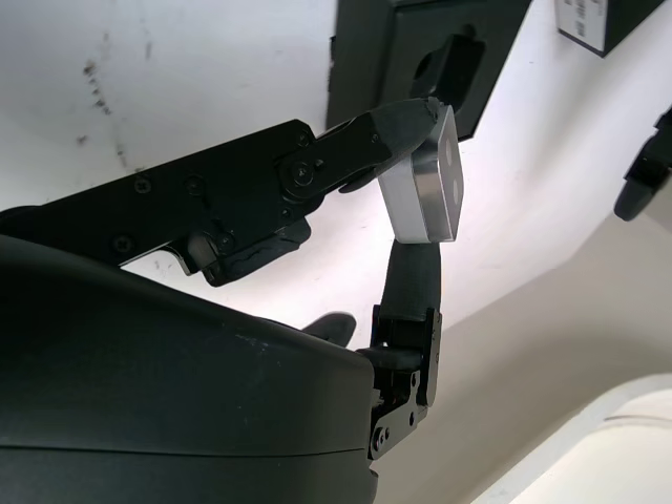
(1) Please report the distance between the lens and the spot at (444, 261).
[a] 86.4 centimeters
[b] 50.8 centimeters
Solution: [b]
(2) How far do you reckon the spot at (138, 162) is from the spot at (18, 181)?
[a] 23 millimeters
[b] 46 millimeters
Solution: [b]
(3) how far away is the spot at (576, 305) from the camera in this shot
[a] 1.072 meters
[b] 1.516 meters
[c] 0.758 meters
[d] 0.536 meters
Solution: [a]
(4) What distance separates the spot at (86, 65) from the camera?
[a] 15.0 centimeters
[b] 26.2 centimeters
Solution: [a]
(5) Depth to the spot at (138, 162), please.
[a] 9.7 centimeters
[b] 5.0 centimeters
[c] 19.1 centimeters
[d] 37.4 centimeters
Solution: [c]
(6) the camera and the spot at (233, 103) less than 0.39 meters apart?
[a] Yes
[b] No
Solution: [a]
